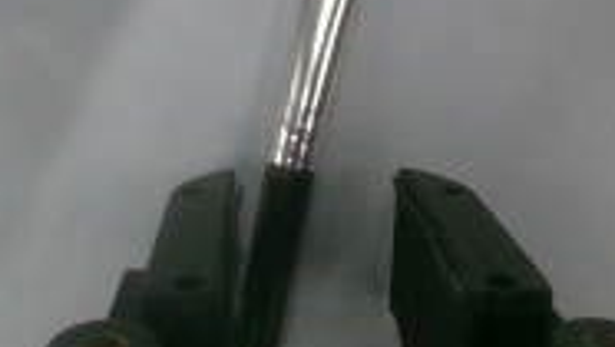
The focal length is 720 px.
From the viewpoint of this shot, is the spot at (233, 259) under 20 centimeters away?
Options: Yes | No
Yes
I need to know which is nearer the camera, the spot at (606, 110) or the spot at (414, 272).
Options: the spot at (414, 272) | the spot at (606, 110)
the spot at (414, 272)
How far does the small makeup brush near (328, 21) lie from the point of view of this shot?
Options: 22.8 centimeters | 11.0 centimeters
11.0 centimeters
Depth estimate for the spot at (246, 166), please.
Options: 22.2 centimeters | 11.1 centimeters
11.1 centimeters
